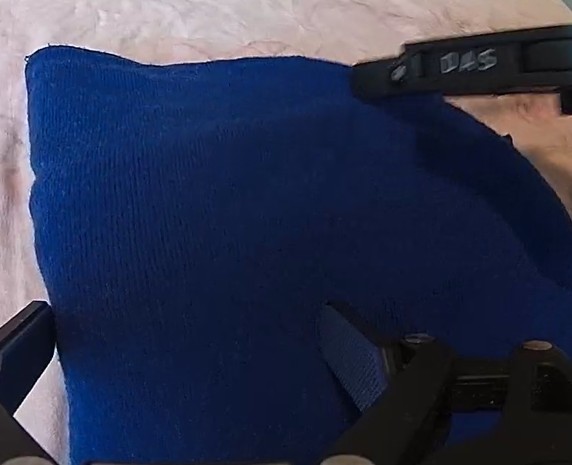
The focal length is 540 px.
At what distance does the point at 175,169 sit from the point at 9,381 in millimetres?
85

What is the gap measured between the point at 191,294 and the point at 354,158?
8.2cm

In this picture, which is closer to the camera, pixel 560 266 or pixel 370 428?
pixel 370 428

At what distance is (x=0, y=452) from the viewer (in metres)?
0.060

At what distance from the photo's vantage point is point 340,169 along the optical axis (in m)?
0.185

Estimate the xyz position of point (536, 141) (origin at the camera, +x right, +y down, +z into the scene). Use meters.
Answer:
(0.161, -0.053, 0.317)

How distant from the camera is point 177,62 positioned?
30.5 cm

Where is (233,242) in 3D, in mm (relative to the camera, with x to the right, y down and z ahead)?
(-15, 3, 153)

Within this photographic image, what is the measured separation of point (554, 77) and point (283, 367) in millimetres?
132

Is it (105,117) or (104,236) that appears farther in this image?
(105,117)

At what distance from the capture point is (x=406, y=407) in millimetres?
80

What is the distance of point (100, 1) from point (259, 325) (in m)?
0.302

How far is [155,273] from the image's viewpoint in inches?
5.58

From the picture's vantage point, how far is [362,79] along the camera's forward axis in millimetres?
227

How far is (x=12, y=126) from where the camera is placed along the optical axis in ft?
0.790

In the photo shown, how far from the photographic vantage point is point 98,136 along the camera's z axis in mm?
172

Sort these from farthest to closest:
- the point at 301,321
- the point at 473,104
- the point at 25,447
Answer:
the point at 473,104 → the point at 301,321 → the point at 25,447

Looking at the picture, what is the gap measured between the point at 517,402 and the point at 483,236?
0.341 feet

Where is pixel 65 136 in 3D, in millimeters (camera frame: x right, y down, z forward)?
(-75, -32, 173)

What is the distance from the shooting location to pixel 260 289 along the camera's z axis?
0.147 meters

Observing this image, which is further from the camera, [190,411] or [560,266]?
[560,266]

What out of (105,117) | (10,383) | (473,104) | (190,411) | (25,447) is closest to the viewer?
(25,447)

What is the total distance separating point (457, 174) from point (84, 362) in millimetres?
144
